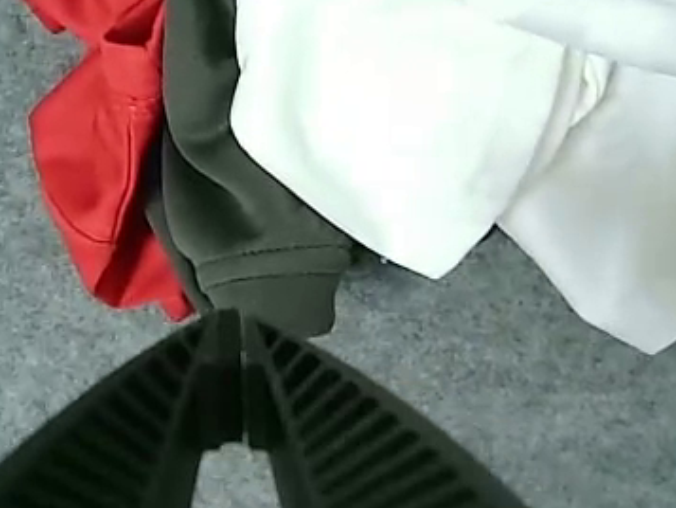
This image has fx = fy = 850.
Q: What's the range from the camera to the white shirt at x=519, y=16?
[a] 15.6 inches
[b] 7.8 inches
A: [b]
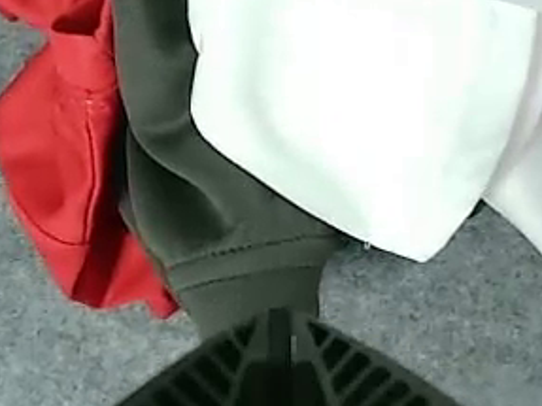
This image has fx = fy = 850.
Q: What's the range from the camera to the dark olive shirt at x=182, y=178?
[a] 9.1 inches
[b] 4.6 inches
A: [a]
